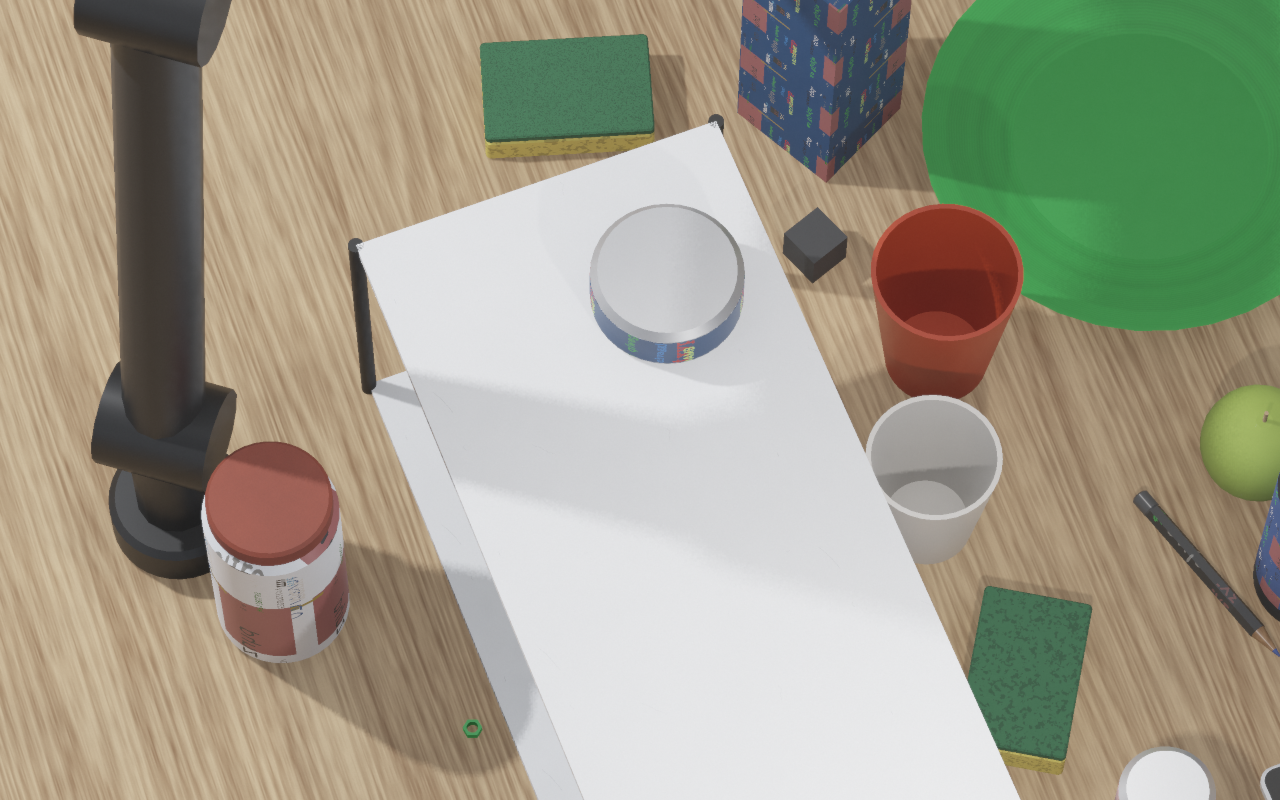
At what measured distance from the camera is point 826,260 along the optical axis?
3.18 m

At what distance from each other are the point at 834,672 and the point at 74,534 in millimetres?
496

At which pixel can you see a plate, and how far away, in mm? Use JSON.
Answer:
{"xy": [1118, 151], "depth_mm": 3223}

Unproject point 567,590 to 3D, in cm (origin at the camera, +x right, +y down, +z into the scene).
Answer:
(-3.9, 10.3, 290.2)

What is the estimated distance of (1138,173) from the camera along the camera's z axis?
10.553ft

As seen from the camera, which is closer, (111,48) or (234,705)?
(111,48)

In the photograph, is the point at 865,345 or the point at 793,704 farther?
the point at 865,345

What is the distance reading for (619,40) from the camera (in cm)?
322.6

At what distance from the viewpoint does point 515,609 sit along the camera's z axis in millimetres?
2897

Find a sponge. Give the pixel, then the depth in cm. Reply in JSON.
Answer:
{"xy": [566, 96], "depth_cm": 321.0}

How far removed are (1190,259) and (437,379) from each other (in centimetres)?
50.3

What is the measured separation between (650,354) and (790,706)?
0.21 meters

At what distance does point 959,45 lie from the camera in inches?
127.32

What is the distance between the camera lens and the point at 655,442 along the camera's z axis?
2939 millimetres

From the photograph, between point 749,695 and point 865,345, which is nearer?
point 749,695

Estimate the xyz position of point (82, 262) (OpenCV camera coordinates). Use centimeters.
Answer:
(-33.1, -8.2, 319.2)

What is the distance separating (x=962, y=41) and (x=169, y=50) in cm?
70.2

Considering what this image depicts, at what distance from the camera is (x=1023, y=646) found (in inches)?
120.49

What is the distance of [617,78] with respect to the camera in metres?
3.21
